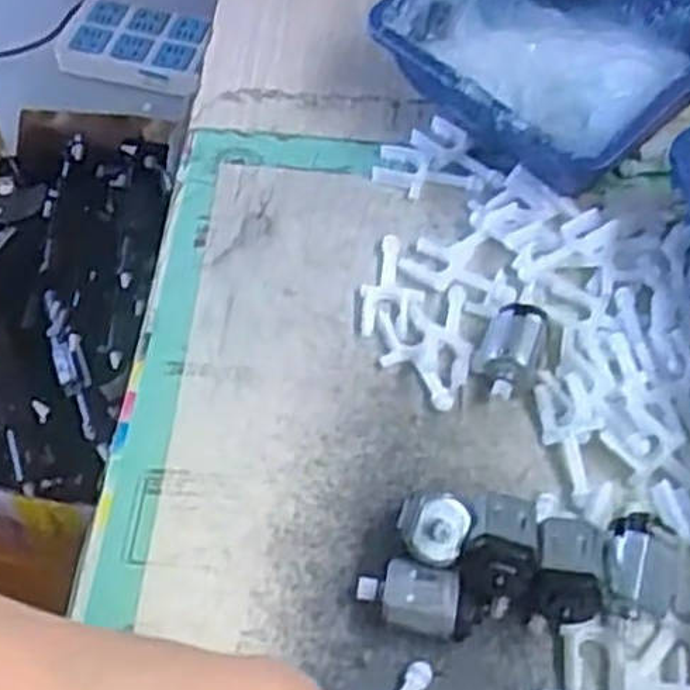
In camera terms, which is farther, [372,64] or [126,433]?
[372,64]

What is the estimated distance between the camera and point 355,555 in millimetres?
289

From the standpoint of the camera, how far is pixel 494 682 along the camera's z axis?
0.890 ft

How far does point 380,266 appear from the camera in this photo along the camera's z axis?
0.35 meters

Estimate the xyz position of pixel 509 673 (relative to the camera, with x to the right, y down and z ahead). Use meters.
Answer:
(0.045, 0.090, 0.273)

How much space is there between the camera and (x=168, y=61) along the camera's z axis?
0.96m

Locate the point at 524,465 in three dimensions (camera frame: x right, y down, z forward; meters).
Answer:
(0.056, 0.038, 0.308)

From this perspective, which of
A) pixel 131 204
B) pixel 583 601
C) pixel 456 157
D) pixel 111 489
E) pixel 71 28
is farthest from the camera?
pixel 71 28

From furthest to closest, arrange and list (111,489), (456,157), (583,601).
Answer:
(456,157)
(111,489)
(583,601)

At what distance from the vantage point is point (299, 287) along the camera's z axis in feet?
1.12

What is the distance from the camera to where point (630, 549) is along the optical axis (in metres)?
0.27

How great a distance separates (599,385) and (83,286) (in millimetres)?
450

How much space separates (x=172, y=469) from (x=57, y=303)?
0.39m

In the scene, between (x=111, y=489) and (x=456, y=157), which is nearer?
(x=111, y=489)

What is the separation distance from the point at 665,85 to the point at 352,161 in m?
0.12

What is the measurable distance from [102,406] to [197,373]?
1.084 feet

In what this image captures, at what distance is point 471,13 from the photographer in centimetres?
38.3

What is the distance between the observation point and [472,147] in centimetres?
37.8

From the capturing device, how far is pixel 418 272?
1.128 ft

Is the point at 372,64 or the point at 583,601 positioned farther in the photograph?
the point at 372,64

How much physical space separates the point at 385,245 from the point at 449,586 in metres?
0.13

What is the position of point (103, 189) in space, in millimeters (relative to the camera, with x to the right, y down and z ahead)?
(-182, -118, 741)
